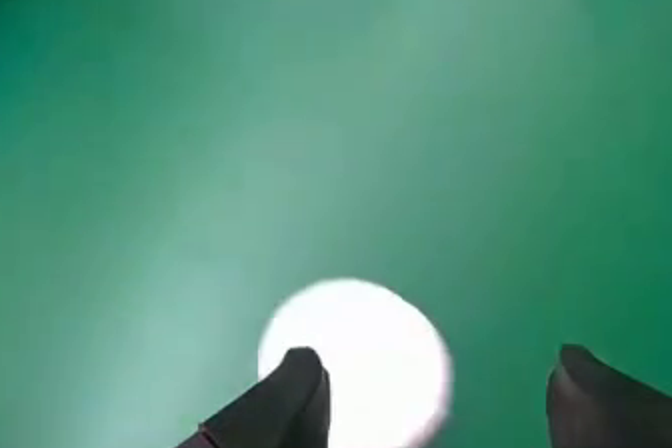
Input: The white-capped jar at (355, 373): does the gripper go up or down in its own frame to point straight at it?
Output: Down
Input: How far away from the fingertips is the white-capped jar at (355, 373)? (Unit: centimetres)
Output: Around 6.5 centimetres
